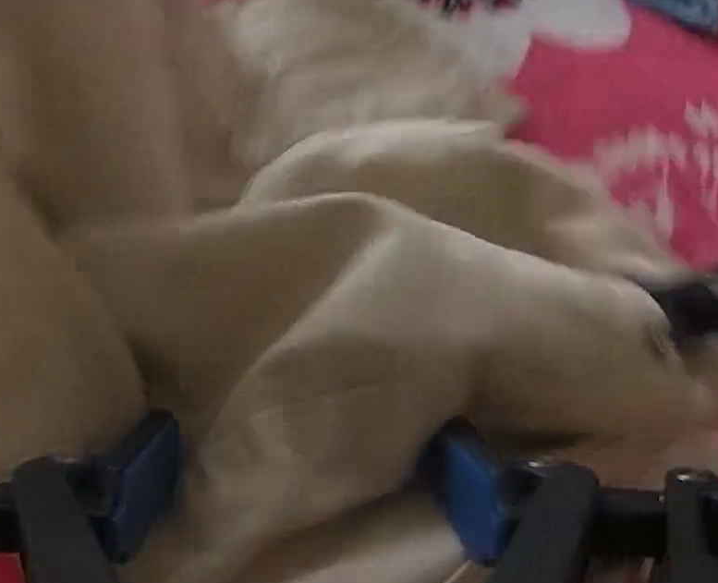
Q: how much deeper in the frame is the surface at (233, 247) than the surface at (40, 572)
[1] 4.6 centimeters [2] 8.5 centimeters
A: [2]
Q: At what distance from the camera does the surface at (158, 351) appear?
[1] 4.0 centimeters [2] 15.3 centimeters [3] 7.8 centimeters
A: [2]
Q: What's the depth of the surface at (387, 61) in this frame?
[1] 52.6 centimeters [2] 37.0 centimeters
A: [2]
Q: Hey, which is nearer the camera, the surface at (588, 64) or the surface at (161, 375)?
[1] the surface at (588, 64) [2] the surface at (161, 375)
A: [2]
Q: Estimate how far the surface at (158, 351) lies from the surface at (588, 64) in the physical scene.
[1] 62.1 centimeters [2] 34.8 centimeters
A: [2]
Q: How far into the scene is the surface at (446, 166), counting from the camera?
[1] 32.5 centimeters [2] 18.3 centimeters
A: [2]
